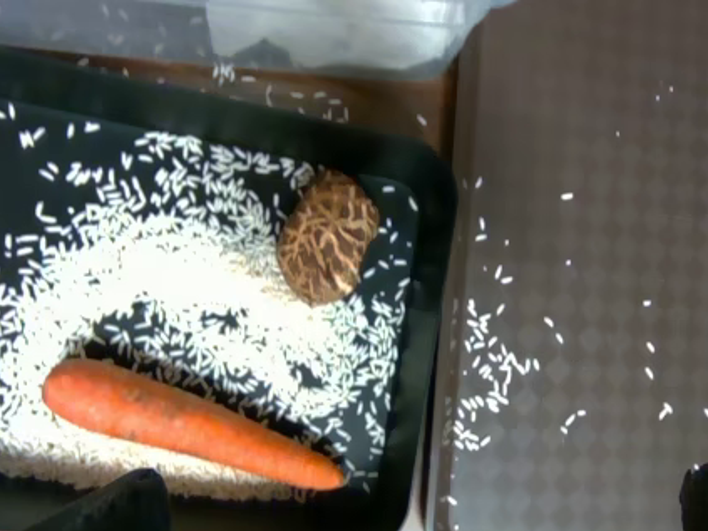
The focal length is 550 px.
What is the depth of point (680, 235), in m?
0.311
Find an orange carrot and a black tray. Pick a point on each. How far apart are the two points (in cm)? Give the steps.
Orange carrot: at (119, 404), depth ≈ 22.9 cm
Black tray: at (343, 525), depth ≈ 26.3 cm
Difference across the image ≈ 11.1 cm
Depth difference = 26.3 − 22.9 = 3.4 cm
Total distance = √(difference across the image² + depth difference²) = √(11.1² + 3.4²) = 11.6 cm
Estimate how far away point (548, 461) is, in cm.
29.3
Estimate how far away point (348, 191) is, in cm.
25.8
